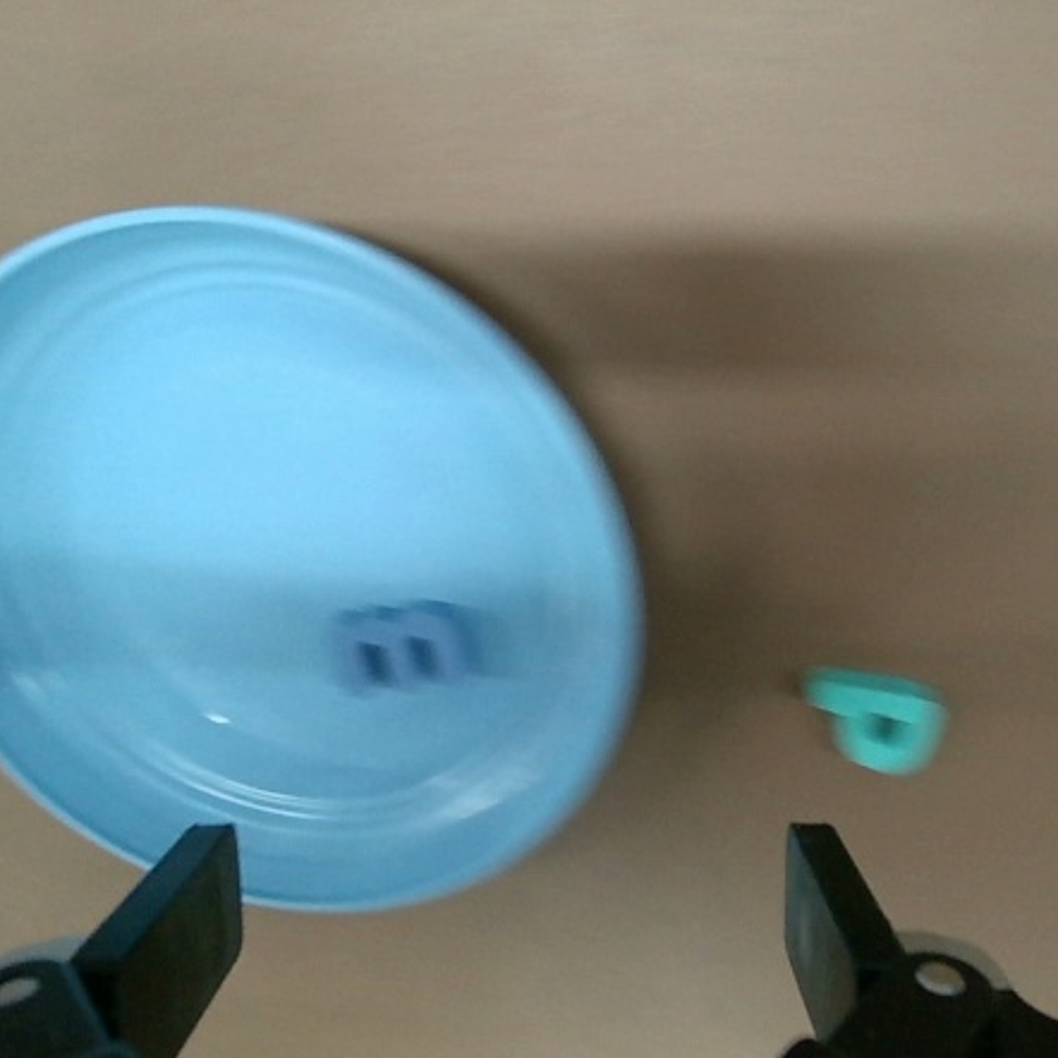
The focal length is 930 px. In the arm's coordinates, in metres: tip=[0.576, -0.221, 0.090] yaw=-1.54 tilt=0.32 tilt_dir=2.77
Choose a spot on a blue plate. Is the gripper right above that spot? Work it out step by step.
Blue plate: at (257, 542)
Going straight down, the gripper lands at: (571, 627)
Gap right in the picture ≈ -0.088 m
Gap up in the picture ≈ 0.015 m
Picture right, in the arm's axes = (cos(yaw), sin(yaw)) = (cos(-1.54), sin(-1.54)) = (0.031, -1.000)
Picture up, in the arm's axes = (-sin(yaw), cos(yaw)) = (1.000, 0.031)
Move = gap right × picture right + gap up × picture up = -0.088 × (0.031, -1.000) + 0.015 × (1.000, 0.031) = (0.012, 0.088) m
Goal = tip + move = (0.576, -0.221) + (0.012, 0.088) = (0.588, -0.133) m
Length of the move = √(0.012² + 0.088²) = 0.089 m
Lined up (within 0.02 m)? 0.089 ≥ 0.02, so no
